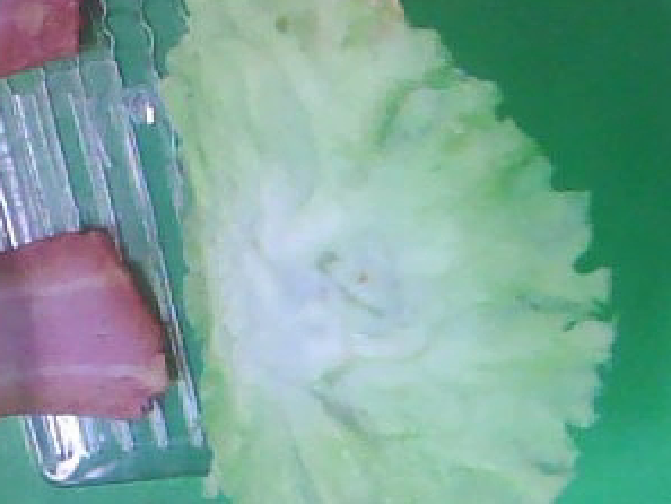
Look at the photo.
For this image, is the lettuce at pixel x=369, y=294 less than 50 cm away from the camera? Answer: yes
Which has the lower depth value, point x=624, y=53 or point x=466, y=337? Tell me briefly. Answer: Pretty sure it's point x=466, y=337.
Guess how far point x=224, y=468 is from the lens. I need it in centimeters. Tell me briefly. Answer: I'd estimate 24.0 cm.
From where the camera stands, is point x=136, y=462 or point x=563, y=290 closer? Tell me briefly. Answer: The nearer one is point x=563, y=290.
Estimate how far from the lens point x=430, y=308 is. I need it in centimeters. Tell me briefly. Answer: The depth is 19.8 cm.
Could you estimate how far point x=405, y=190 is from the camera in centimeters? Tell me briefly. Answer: It's 19.2 cm away.
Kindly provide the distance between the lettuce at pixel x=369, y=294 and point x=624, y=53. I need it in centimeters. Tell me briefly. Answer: It comes to 7.6 cm.
